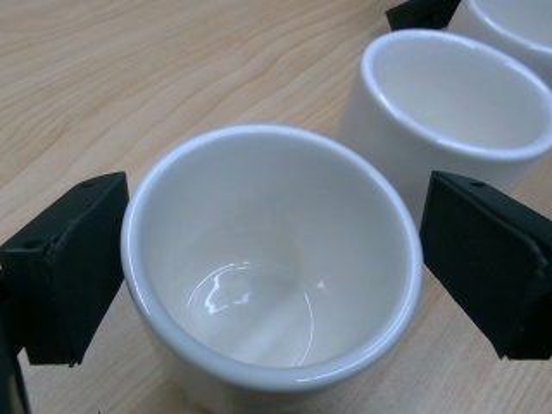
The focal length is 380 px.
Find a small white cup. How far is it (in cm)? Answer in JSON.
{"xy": [452, 111], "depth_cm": 14.4}
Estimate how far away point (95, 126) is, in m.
0.19
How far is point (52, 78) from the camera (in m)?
0.20
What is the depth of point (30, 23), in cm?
23.2
